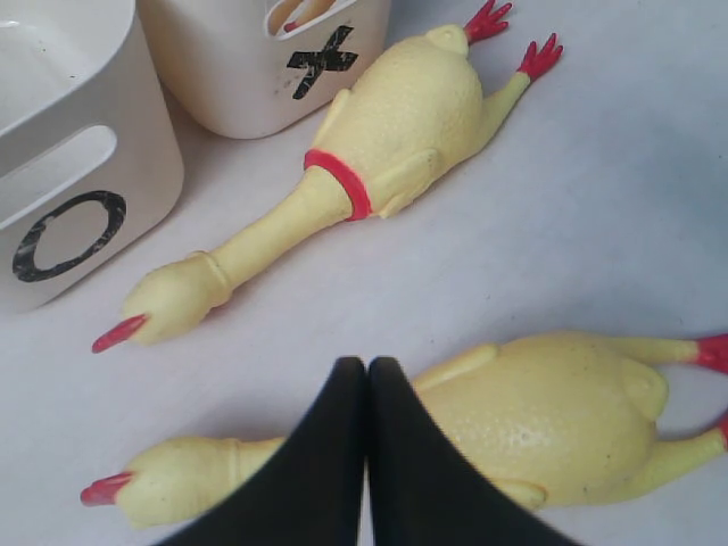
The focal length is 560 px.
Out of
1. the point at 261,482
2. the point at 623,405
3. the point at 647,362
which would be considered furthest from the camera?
the point at 647,362

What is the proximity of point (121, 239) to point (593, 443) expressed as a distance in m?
0.28

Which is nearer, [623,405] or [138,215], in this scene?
[623,405]

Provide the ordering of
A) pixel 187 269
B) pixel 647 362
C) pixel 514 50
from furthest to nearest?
pixel 514 50, pixel 647 362, pixel 187 269

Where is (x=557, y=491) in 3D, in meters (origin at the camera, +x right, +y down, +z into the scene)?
(0.091, 0.113, 0.262)

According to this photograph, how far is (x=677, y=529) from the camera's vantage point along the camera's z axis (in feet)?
1.00

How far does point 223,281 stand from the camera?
30.7cm

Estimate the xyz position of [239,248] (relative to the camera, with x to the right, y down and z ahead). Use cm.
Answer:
(-6.9, 0.1, 31.3)

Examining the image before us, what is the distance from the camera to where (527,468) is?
0.26 metres

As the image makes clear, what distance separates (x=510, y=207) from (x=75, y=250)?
0.27m

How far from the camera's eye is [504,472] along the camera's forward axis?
259 millimetres

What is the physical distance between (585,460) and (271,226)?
0.20 meters

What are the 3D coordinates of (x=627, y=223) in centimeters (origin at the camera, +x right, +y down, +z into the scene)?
(17.8, -1.6, 37.9)

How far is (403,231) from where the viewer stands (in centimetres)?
36.9

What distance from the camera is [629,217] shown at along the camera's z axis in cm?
38.1

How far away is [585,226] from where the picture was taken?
376 millimetres

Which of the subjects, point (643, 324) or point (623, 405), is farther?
point (643, 324)

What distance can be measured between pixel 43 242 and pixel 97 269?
6.4cm

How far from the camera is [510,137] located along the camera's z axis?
40.4cm

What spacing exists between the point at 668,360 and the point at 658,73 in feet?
0.75

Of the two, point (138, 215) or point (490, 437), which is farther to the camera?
point (138, 215)

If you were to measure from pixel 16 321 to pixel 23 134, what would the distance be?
0.16 m

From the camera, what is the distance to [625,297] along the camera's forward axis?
1.172ft
